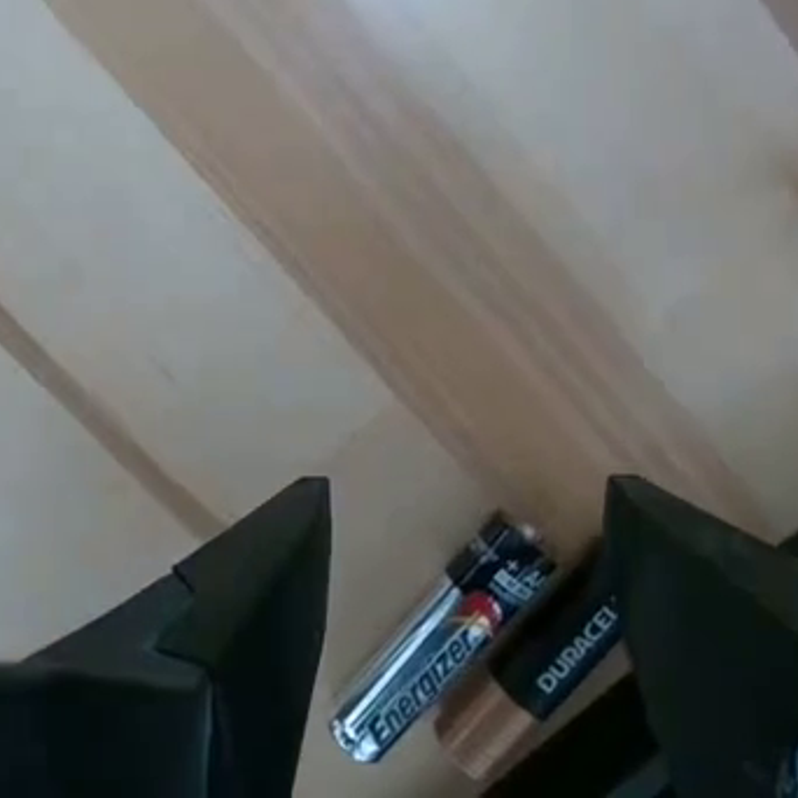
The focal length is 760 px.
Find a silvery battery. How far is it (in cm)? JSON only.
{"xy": [500, 572], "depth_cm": 13.7}
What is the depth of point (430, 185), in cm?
12.5
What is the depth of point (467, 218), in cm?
12.6
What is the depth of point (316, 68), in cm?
11.9
